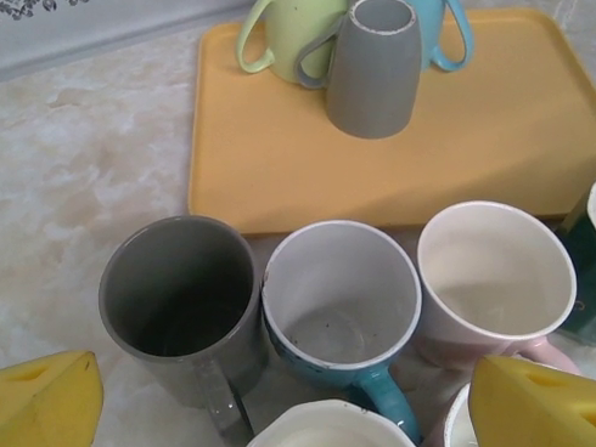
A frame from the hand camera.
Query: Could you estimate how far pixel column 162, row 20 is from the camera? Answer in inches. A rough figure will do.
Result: The camera is 22 in from pixel column 162, row 20.
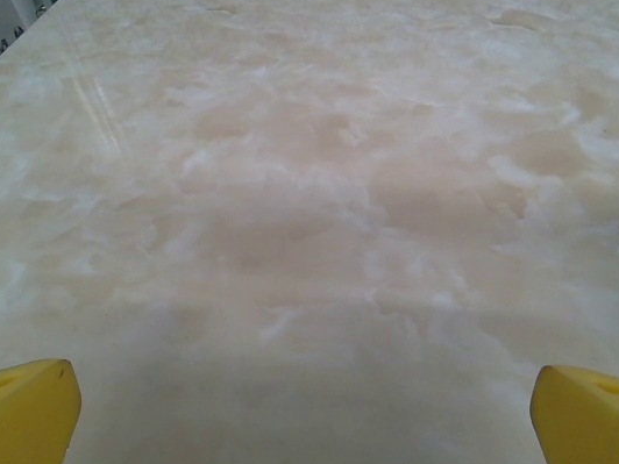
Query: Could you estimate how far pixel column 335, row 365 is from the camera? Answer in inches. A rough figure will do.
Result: The camera is 6 in from pixel column 335, row 365.
